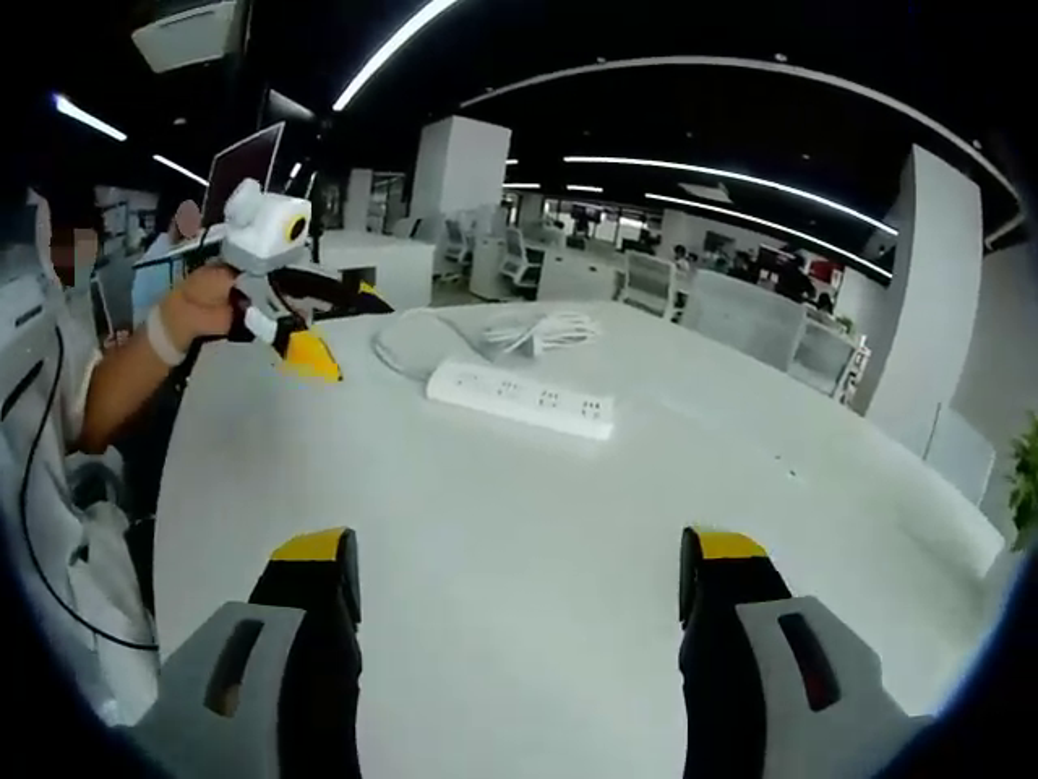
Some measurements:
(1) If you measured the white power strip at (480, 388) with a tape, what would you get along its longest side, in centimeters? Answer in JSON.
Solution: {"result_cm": 20.1}
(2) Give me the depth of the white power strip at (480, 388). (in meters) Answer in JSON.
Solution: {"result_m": 0.366}
